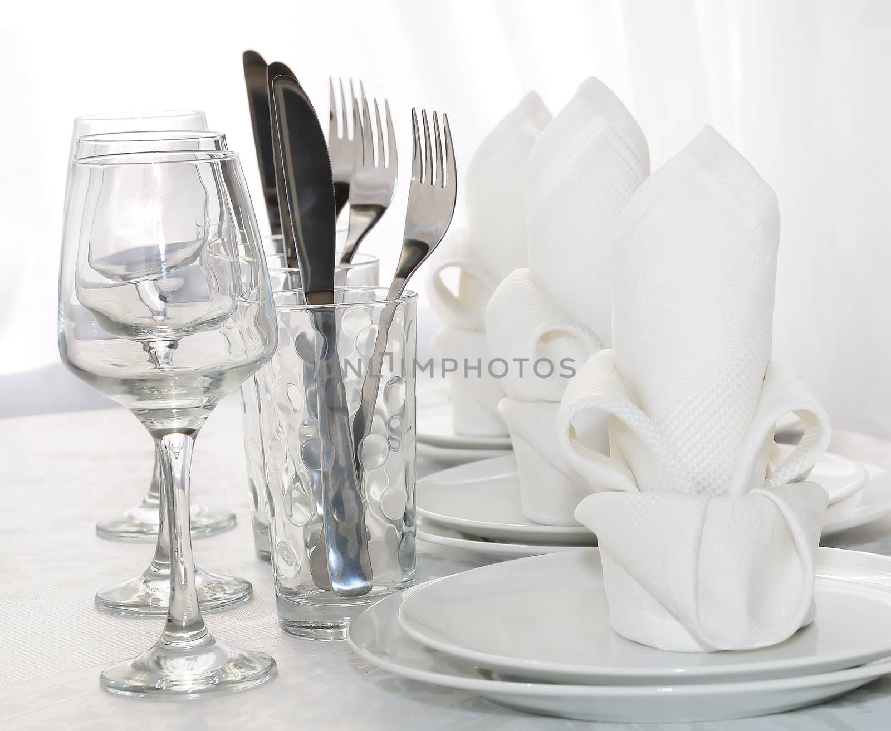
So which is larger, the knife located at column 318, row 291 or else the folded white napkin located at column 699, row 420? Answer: That's the knife.
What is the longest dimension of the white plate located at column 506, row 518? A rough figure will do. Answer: Looks like 21 cm.
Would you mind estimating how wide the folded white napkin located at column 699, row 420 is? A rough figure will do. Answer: It measures about 10 cm.
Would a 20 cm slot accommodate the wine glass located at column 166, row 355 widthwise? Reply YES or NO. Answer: YES
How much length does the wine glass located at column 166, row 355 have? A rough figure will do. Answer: I'd say 20 cm.
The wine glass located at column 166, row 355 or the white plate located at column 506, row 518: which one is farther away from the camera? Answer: The white plate is deeper.
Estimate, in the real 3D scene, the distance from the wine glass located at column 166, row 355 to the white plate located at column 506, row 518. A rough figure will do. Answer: It's about 22 cm.
